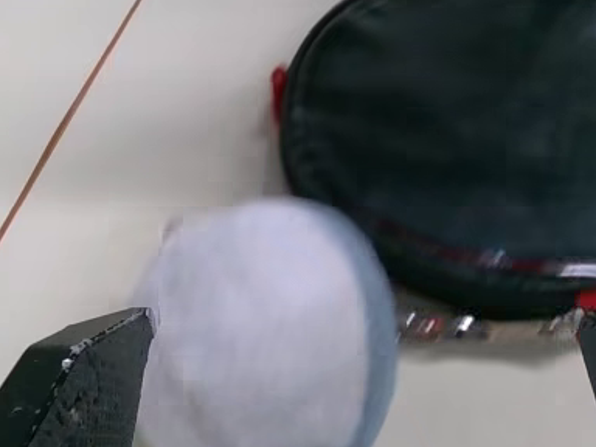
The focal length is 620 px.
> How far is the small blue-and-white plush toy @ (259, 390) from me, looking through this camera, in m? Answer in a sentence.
The small blue-and-white plush toy @ (259, 390) sits 0.130 metres from the camera.
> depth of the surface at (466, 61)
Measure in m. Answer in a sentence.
From the viewpoint of this photo, the surface at (466, 61) is 0.253 metres away.
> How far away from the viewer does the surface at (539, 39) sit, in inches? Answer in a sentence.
The surface at (539, 39) has a depth from the camera of 10.1 inches.
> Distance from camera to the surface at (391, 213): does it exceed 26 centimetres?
nope
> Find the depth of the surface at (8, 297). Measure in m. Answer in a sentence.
The camera sees the surface at (8, 297) at a depth of 0.213 metres.
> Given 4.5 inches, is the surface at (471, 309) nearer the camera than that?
nope
